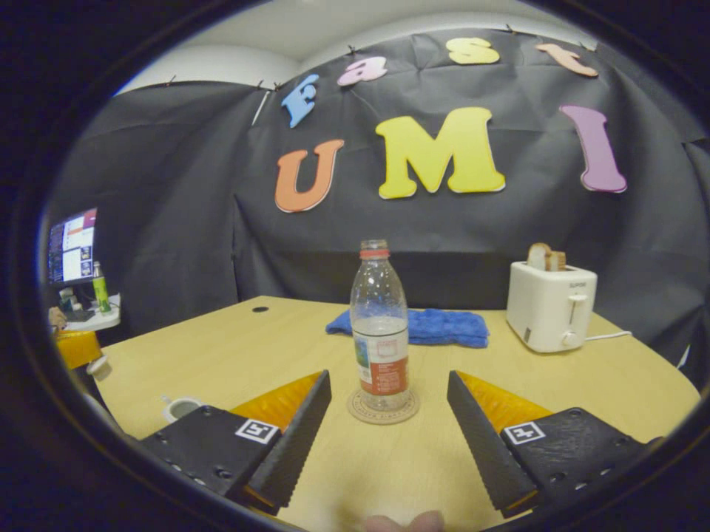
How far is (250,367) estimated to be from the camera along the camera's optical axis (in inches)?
15.08

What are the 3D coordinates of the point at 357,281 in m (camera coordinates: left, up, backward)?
(-0.003, -0.019, -0.249)

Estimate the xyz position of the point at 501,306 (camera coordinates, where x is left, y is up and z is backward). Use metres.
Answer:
(-0.395, -0.126, -0.552)

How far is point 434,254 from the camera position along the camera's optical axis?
0.608 metres

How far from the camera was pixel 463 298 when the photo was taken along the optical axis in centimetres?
59.9

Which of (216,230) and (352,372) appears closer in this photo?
(352,372)

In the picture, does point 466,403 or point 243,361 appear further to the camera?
point 243,361

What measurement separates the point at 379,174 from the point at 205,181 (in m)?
0.935

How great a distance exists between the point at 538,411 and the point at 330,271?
2.518 feet

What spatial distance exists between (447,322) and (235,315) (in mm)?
649

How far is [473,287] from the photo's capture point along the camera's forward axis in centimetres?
57.6

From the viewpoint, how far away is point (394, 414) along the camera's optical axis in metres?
0.233

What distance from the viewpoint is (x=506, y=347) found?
1.186 ft

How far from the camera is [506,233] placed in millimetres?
498

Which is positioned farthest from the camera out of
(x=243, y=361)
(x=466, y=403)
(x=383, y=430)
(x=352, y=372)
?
(x=243, y=361)

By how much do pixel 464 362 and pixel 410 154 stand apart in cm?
64.2

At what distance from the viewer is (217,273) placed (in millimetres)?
1049

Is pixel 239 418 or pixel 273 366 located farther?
pixel 273 366

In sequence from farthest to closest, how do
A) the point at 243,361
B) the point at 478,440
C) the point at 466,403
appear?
1. the point at 243,361
2. the point at 466,403
3. the point at 478,440

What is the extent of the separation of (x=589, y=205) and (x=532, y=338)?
412mm

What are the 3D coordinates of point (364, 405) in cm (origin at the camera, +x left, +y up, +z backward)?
(-0.5, -20.4, -25.8)

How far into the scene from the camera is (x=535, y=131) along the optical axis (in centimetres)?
40.0

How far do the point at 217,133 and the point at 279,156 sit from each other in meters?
0.550
